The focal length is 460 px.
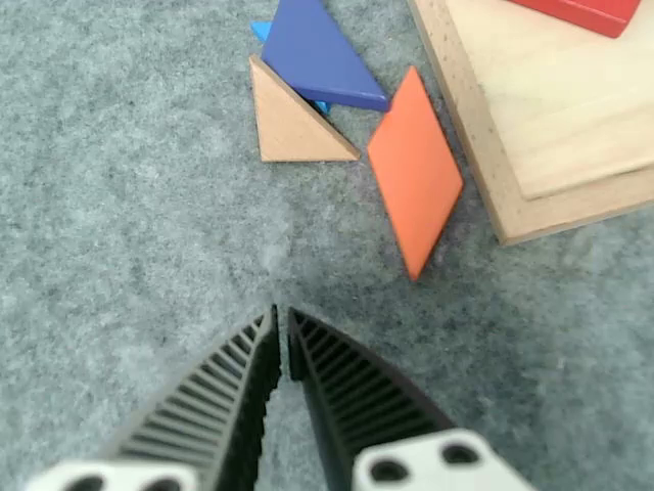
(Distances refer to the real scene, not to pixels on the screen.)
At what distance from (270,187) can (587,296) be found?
0.327 feet

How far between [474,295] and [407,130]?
0.054 m

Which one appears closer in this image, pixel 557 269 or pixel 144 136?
pixel 557 269

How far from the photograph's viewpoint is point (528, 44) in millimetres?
145

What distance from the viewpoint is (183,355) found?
0.467ft

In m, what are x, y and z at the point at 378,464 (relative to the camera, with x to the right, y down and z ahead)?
(0.009, 0.033, 0.069)

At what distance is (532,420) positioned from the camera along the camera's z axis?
0.416 ft

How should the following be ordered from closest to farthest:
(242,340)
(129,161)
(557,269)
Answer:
(242,340) < (557,269) < (129,161)

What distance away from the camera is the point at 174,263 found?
0.493ft

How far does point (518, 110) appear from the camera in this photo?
14.3 cm

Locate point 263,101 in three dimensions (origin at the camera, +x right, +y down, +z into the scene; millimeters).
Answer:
(-17, -44, 148)

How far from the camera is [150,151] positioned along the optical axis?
162 mm

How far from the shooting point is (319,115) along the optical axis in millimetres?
149

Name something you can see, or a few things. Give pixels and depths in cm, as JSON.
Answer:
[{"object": "blue triangle", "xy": [317, 51], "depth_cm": 15.6}, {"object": "orange parallelogram", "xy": [414, 184], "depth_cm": 14.0}, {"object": "tan triangle", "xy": [291, 128], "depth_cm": 14.7}]

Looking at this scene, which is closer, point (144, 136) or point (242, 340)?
point (242, 340)

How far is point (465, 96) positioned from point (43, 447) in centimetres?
16.9

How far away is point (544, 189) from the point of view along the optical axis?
136mm

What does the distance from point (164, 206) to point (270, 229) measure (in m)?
0.038
